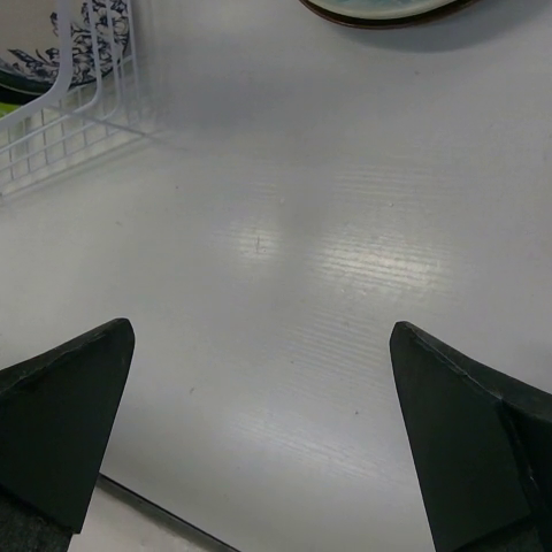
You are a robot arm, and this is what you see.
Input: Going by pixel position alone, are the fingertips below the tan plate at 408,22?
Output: yes
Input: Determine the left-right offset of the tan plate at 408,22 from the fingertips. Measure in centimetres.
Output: 9.2 centimetres right
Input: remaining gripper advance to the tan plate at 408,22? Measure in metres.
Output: 0.238 metres
